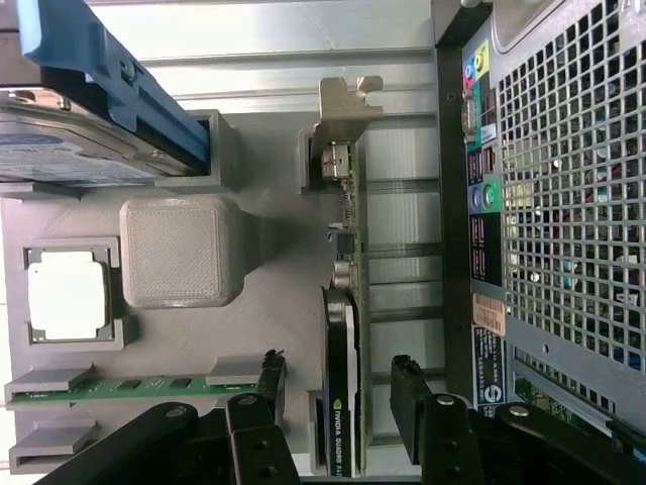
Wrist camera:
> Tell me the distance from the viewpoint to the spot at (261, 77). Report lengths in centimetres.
~24.2 cm
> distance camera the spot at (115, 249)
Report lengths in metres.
~0.226 m
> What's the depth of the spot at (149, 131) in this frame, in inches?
~5.2 in
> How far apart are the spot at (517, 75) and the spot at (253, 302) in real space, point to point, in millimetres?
~181 mm
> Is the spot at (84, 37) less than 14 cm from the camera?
yes
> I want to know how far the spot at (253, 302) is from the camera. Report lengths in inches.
~9.5 in
